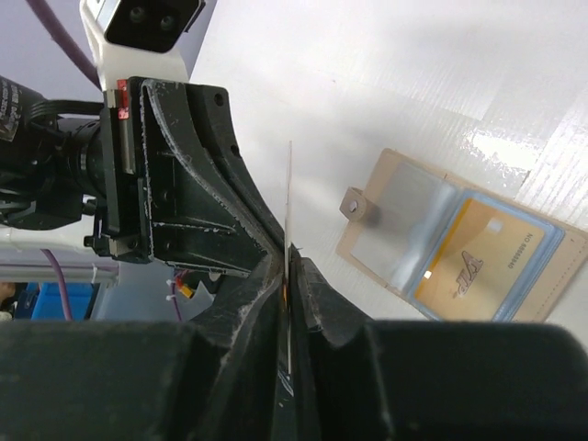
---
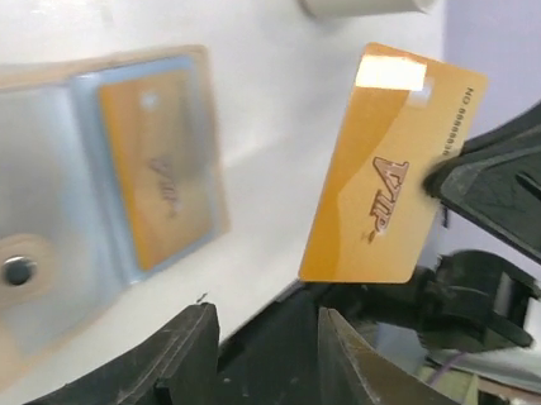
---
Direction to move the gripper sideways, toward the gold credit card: right.
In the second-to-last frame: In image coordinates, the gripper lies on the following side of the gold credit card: left.
